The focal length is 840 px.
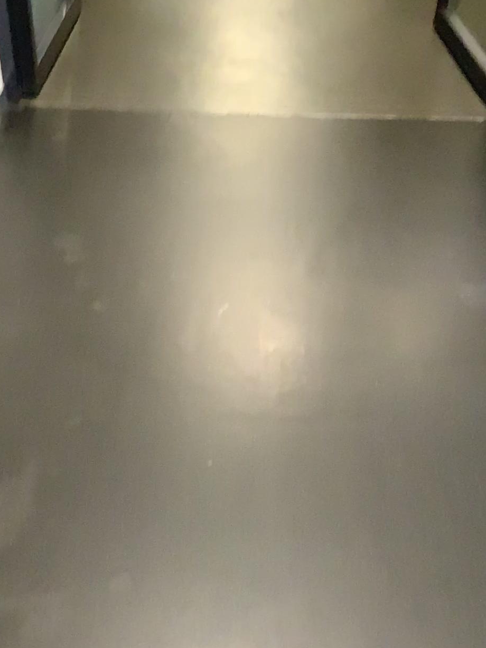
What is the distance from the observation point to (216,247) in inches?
98.1

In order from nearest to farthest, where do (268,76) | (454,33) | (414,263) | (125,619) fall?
(125,619) < (414,263) < (268,76) < (454,33)

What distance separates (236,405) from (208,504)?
12.0 inches

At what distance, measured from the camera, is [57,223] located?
8.38ft

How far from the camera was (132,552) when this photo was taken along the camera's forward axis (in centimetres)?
165

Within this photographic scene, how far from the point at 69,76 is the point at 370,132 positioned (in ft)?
4.11

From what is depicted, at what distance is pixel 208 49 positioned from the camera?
3.69 metres

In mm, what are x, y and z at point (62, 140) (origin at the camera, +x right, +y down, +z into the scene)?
(-643, -651, 3004)

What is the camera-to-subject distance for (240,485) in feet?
5.92

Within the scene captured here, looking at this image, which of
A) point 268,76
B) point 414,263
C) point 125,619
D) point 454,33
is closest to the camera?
point 125,619

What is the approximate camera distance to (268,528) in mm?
1716

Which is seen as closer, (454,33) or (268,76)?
(268,76)

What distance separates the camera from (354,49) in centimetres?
376

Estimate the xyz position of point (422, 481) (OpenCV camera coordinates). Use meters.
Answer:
(0.39, 0.34, 1.84)

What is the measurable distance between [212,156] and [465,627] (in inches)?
74.1

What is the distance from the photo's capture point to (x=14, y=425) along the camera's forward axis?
1901 millimetres

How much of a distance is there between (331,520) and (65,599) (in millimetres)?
560

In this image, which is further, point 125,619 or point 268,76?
point 268,76

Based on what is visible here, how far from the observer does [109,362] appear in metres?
2.08

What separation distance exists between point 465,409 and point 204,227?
99 centimetres

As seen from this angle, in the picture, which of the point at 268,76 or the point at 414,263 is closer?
the point at 414,263

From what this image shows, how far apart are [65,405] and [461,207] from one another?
1467 millimetres

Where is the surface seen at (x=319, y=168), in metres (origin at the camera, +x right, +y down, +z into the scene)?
(0.26, -0.53, 2.90)
